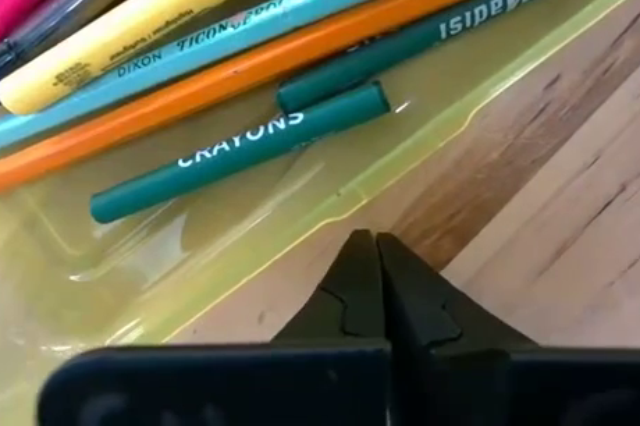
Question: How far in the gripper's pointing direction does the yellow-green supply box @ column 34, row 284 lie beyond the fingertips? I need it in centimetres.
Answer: 0.9 centimetres

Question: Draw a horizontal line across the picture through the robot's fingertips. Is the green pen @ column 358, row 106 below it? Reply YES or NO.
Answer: NO

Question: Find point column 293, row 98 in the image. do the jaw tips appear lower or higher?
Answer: Lower

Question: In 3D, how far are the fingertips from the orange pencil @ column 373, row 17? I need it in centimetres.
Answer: 5.6 centimetres

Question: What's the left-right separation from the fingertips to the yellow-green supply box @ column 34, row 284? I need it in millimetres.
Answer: Left 95 millimetres

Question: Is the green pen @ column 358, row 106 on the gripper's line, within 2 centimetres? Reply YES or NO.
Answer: NO

